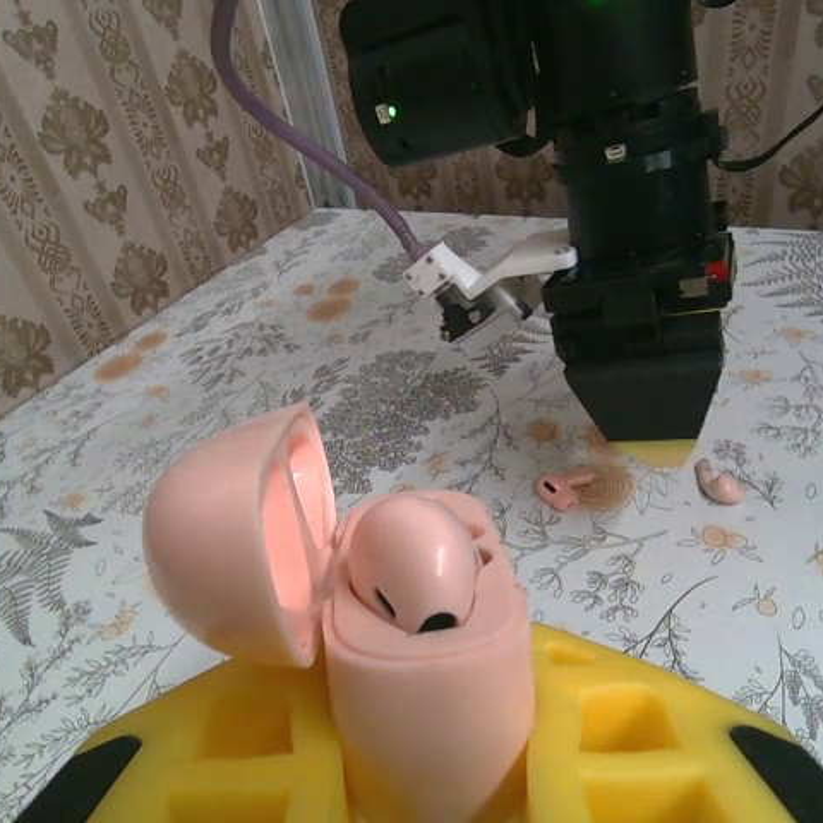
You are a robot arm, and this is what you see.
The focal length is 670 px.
With the camera unmoved, the horizontal direction the salmon-pink charging case at (247, 540) must move in to be centred is right.
The photo shows the salmon-pink charging case at (247, 540), relative to the earbud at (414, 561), on the left.
